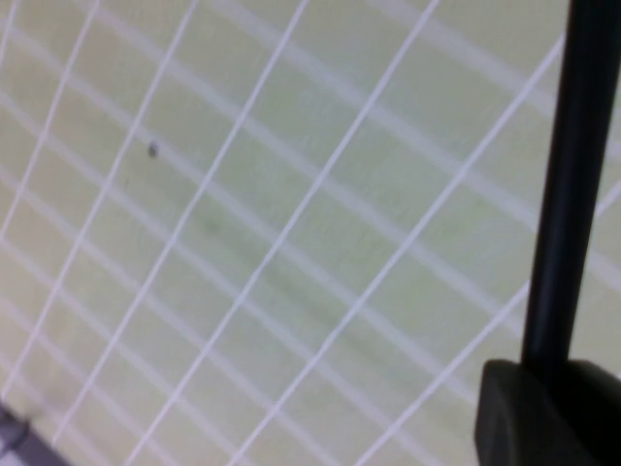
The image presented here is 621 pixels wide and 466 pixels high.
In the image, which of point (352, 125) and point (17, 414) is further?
point (17, 414)

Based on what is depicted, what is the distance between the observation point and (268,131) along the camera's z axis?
258 millimetres

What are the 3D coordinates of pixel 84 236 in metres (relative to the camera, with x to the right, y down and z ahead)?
(-0.118, -0.002, 0.319)

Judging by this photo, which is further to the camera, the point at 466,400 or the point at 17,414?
the point at 17,414

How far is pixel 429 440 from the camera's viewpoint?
275 mm

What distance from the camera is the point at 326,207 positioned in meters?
0.259

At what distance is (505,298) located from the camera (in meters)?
0.240

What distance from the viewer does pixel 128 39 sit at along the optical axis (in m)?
0.268

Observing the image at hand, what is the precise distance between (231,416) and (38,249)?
5.72 inches

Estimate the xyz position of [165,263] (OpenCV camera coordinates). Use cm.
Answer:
(-7.1, 1.2, 30.4)

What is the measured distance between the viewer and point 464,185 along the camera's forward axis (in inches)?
9.18

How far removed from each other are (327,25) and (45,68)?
0.148 meters

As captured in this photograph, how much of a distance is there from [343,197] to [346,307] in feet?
0.173

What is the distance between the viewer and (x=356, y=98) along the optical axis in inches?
9.47

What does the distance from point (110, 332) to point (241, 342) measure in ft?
0.279

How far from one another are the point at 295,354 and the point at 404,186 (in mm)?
103

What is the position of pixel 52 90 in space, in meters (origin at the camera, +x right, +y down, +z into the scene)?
(-0.125, -0.074, 0.294)

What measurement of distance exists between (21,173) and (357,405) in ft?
0.713

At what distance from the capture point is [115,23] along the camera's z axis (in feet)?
0.878

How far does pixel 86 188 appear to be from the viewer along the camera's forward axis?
307mm

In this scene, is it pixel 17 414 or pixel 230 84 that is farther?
pixel 17 414
